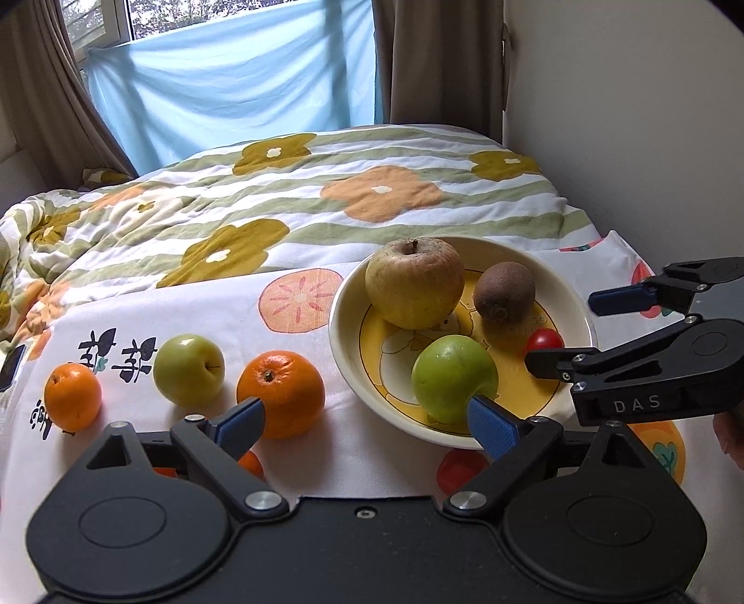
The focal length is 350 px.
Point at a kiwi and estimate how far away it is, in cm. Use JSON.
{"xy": [504, 290], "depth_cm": 24.3}
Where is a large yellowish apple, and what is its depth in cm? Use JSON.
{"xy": [415, 282], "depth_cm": 22.2}
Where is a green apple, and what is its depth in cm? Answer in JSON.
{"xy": [453, 379], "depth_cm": 18.5}
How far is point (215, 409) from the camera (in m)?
0.234
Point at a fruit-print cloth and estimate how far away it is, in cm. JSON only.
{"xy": [185, 316], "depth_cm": 30.2}
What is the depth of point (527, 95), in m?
0.954
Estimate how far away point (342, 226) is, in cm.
69.0
